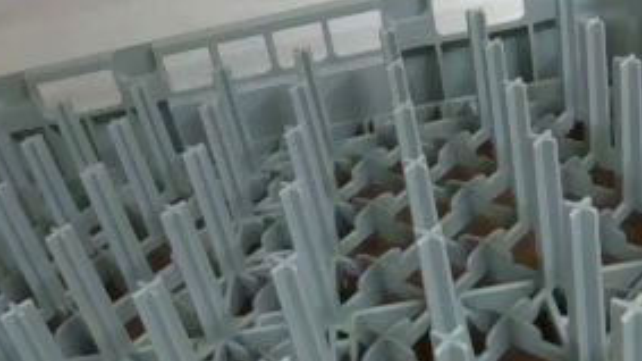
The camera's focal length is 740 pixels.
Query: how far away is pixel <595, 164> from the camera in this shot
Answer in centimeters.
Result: It's roughly 41.8 cm from the lens.
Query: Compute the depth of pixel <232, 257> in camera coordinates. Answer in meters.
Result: The camera is 0.397 m from pixel <232, 257>.
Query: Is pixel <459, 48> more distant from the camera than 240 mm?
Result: Yes.
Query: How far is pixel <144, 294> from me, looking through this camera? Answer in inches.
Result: Pixel <144, 294> sits about 10.9 in away.
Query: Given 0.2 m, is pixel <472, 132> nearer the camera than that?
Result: No.
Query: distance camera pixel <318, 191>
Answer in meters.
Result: Roughly 0.397 m.
